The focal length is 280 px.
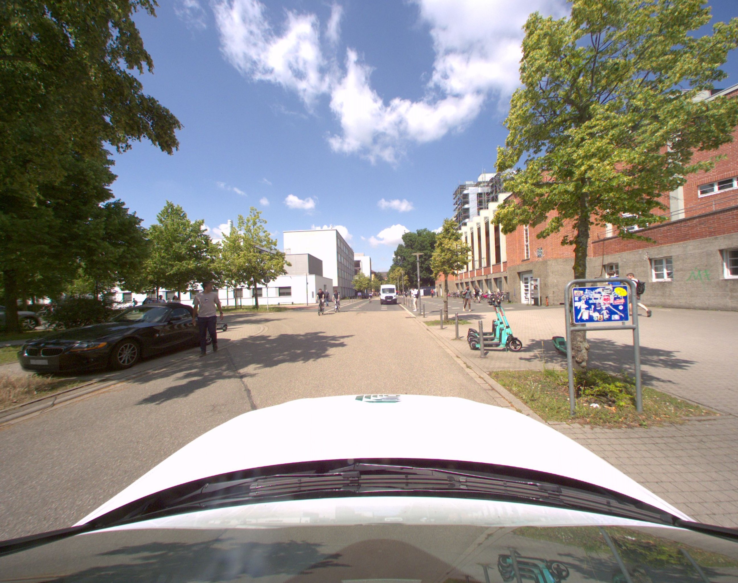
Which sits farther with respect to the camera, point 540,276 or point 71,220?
point 540,276

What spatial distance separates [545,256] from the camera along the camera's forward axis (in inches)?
728

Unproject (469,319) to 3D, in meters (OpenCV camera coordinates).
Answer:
(4.53, 1.39, 13.12)

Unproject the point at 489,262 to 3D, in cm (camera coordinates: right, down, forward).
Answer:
(1698, -402, 4051)

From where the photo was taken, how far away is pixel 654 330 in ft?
25.7

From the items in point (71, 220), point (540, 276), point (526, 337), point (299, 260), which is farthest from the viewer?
point (299, 260)

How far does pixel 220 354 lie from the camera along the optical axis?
6.95 metres

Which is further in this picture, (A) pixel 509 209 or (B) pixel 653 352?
(B) pixel 653 352

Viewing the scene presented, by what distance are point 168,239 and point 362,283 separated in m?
42.5

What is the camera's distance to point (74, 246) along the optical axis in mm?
11311

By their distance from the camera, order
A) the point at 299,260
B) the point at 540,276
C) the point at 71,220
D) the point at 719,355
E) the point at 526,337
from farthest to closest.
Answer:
1. the point at 299,260
2. the point at 540,276
3. the point at 71,220
4. the point at 526,337
5. the point at 719,355

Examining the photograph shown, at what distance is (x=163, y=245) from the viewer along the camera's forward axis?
991 inches

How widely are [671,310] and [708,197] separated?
23.8 ft

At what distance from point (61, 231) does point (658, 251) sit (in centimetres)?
2719

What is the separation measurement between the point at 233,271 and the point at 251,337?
14.1 metres

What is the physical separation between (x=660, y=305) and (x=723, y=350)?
11089mm

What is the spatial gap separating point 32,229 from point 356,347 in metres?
13.0

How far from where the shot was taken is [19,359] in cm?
464

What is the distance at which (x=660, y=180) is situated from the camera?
2.85m

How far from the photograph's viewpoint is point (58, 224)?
10836 mm

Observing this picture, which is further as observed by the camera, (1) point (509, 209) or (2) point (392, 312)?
(2) point (392, 312)

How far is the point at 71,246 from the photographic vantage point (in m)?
11.5

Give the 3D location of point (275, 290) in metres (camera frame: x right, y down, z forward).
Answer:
(-15.62, 0.09, 43.71)
